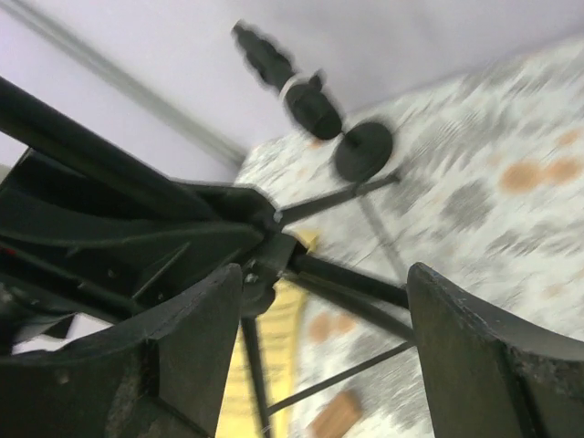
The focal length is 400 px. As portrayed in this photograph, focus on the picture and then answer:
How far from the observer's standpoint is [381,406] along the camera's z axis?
381 mm

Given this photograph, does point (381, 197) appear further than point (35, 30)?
No

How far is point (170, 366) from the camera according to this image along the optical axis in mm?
85

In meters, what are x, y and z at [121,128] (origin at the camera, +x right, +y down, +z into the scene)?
(-0.321, -0.173, 0.781)

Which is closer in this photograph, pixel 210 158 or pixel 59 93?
pixel 59 93

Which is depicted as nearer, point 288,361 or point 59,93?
point 288,361

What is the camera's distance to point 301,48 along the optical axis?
23.18 inches

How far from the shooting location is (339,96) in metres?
0.65

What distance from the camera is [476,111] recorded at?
0.47m

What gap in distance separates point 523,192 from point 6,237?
0.41 m

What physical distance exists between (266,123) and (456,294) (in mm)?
729

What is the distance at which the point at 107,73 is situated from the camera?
760 millimetres

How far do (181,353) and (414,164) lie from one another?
0.47m

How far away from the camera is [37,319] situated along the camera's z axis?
24.5cm

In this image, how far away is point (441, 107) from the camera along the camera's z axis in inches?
20.64

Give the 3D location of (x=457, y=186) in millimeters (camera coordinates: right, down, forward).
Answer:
(192, -38, 443)

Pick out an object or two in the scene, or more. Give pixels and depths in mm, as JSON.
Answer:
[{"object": "music rack", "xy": [266, 258], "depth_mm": 209}, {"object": "flowered cloth", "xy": [520, 228], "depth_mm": 363}, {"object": "yellow sheet-music page", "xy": [281, 333], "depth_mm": 533}, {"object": "black microphone", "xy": [287, 73], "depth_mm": 413}]

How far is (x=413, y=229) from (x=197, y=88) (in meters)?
0.51
